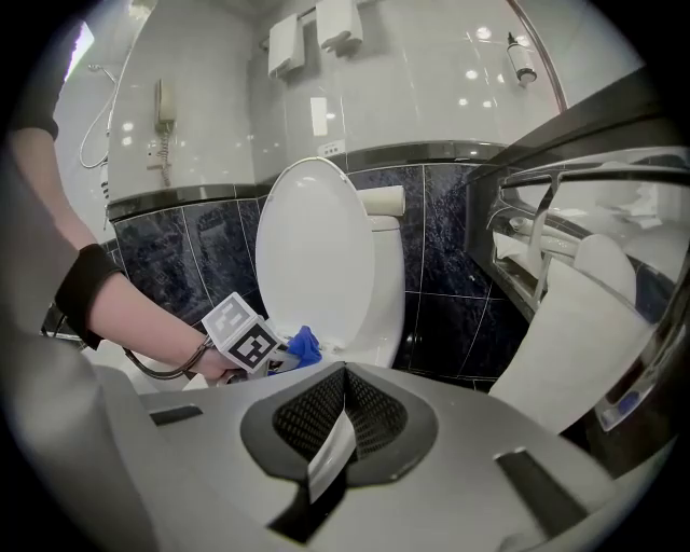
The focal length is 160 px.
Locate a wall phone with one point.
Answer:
(161, 119)

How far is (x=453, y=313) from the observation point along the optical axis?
1.675 feet

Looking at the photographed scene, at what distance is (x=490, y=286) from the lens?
423 mm

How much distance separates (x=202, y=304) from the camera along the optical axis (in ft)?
1.601

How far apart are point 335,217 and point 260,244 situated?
250 millimetres

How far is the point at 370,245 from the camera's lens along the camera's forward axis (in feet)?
0.960

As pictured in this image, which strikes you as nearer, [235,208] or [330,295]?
[330,295]

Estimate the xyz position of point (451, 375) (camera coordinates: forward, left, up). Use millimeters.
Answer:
(613, -486, -440)

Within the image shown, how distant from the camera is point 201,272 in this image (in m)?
0.478

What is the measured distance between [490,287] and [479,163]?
37.4 cm

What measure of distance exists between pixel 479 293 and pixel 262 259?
687mm

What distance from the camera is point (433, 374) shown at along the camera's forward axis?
2.115 ft

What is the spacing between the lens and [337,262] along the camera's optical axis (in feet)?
1.101

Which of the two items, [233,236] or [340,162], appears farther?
[233,236]

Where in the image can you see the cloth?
(304,346)

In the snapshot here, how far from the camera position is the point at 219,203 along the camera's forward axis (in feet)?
1.647

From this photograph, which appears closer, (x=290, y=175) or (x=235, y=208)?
(x=290, y=175)

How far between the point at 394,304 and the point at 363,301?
0.130 meters

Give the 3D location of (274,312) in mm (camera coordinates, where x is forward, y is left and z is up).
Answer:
(448, 211, -92)
